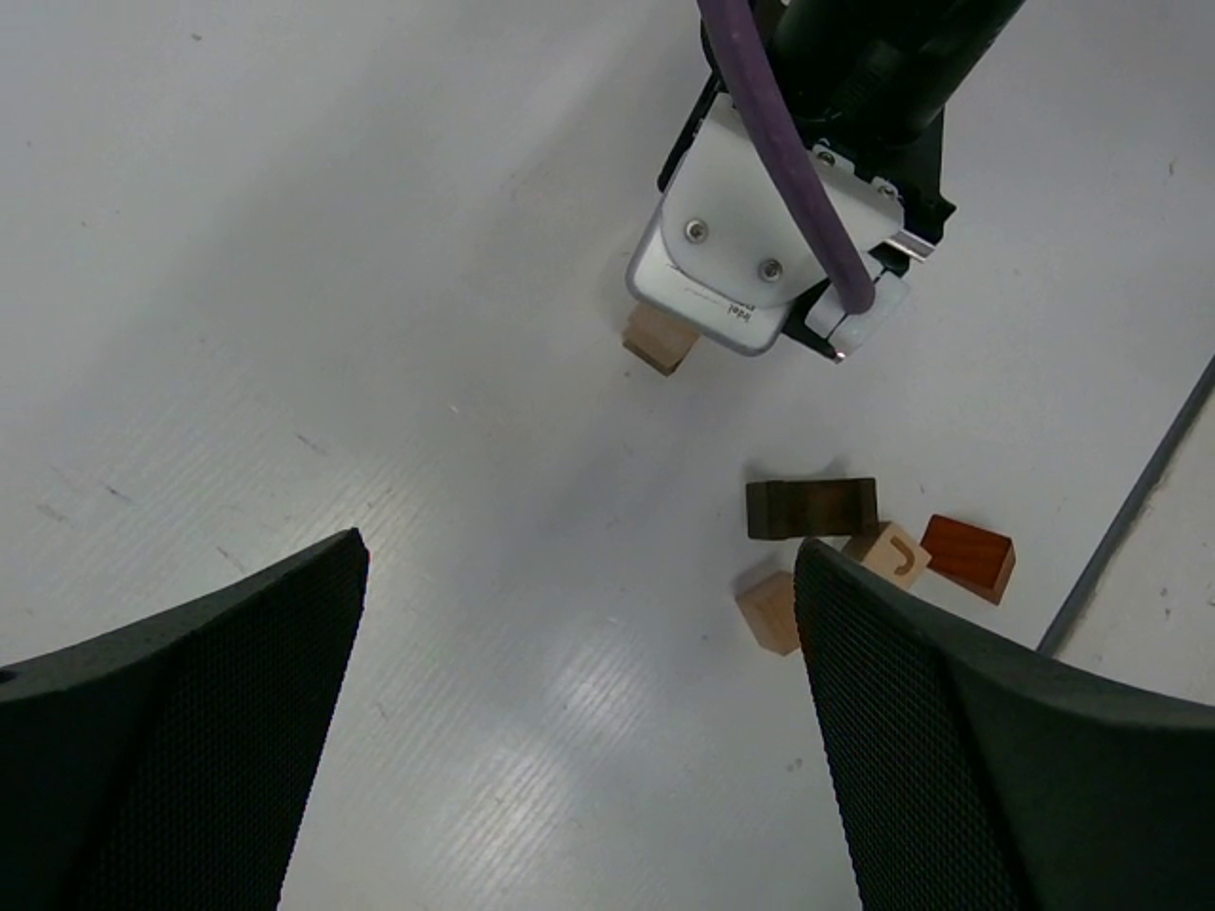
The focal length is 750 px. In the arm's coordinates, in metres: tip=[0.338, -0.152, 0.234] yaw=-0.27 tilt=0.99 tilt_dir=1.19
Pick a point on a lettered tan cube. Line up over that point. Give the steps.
Lettered tan cube: at (889, 557)
Spot straight below the gripper: (521, 541)
Error right in the image ~ 0.184 m
Error up in the image ~ -0.006 m
Image right, in the arm's axes = (cos(yaw), sin(yaw)) = (cos(-0.27), sin(-0.27)) = (0.964, -0.267)
Image up, in the arm's axes = (-sin(yaw), cos(yaw)) = (0.267, 0.964)
Move = error right * image right + error up * image up = 0.184 * (0.964, -0.267) + (-0.006) * (0.267, 0.964) = (0.176, -0.055) m
Target = tip + move = (0.338, -0.152) + (0.176, -0.055) = (0.514, -0.207) m
Length of the move = sqrt(0.176**2 + (-0.055)**2) = 0.184 m
Lined up before the move (within 0.02 m)? 0.184 >= 0.02, so no
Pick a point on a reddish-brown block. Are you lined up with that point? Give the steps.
Reddish-brown block: at (969, 557)
Spot straight below the gripper: (521, 541)
Error right in the image ~ 0.238 m
Error up in the image ~ -0.006 m
Image right, in the arm's axes = (cos(yaw), sin(yaw)) = (cos(-0.27), sin(-0.27)) = (0.964, -0.267)
Image up, in the arm's axes = (-sin(yaw), cos(yaw)) = (0.267, 0.964)
Move = error right * image right + error up * image up = 0.238 * (0.964, -0.267) + (-0.006) * (0.267, 0.964) = (0.228, -0.069) m
Target = tip + move = (0.338, -0.152) + (0.228, -0.069) = (0.566, -0.221) m
Length of the move = sqrt(0.228**2 + (-0.069)**2) = 0.238 m
Lined up (within 0.02 m)? 0.238 >= 0.02, so no
